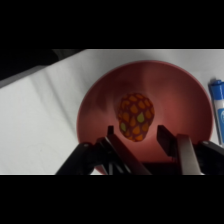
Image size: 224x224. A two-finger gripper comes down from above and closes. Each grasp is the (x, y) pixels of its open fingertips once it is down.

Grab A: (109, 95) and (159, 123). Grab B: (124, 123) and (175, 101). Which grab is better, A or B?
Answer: A

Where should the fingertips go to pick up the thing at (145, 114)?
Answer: [[110, 123], [160, 102]]

